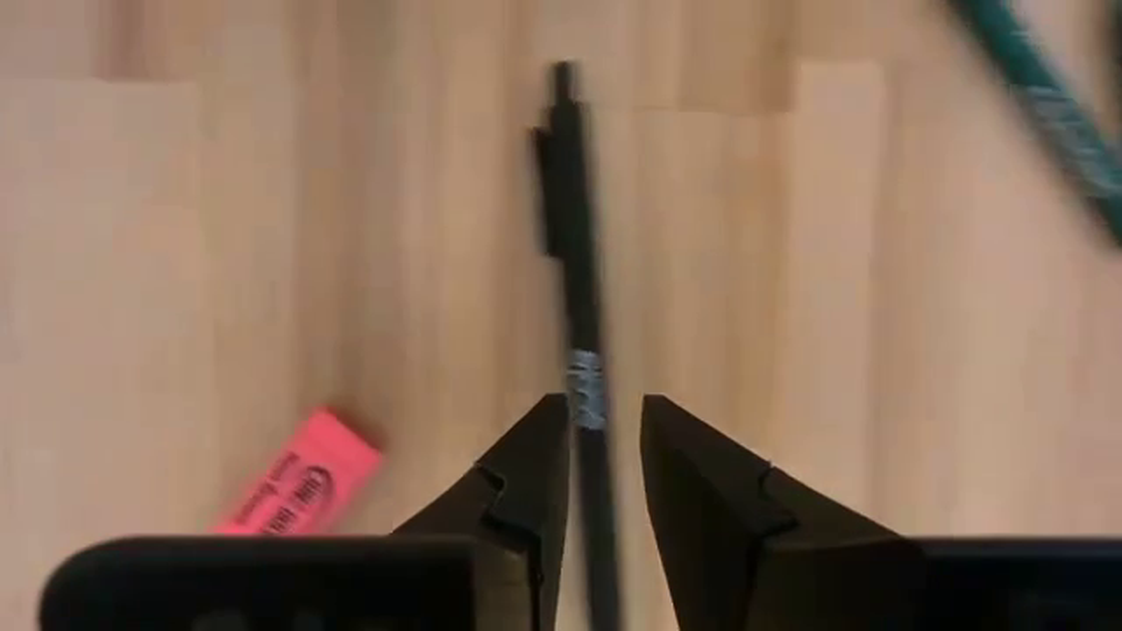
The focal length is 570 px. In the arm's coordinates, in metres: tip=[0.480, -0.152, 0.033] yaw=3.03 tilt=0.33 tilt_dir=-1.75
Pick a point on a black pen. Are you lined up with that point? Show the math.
Black pen: pixel (575, 307)
Where the gripper would land: (600, 397)
Gap right in the image ≈ -0.005 m
Gap up in the image ≈ 0.021 m
Image right, in the arm's axes = (cos(yaw), sin(yaw)) = (cos(3.03), sin(3.03)) = (-0.994, 0.111)
Image up, in the arm's axes = (-sin(yaw), cos(yaw)) = (-0.111, -0.994)
Move = gap right × image right + gap up × image up = -0.005 × (-0.994, 0.111) + 0.021 × (-0.111, -0.994) = (0.003, -0.021) m
New position = tip + move = (0.480, -0.152) + (0.003, -0.021) = (0.483, -0.173) m
Length of the move = √(0.003² + (-0.021)²) = 0.021 m
Lined up (within 0.02 m)? 0.021 ≥ 0.02, so no
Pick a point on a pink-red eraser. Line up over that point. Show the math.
Pink-red eraser: pixel (300, 496)
Where the gripper would land: (600, 397)
Gap right in the image ≈ -0.071 m
Gap up in the image ≈ -0.024 m
Image right, in the arm's axes = (cos(yaw), sin(yaw)) = (cos(3.03), sin(3.03)) = (-0.994, 0.111)
Image up, in the arm's axes = (-sin(yaw), cos(yaw)) = (-0.111, -0.994)
Move = gap right × image right + gap up × image up = -0.071 × (-0.994, 0.111) + (-0.024) × (-0.111, -0.994) = (0.073, 0.016) m
New position = tip + move = (0.480, -0.152) + (0.073, 0.016) = (0.553, -0.136) m
Length of the move = √(0.073² + 0.016²) = 0.075 m
Lined up before the move (within 0.02 m)? 0.075 ≥ 0.02, so no
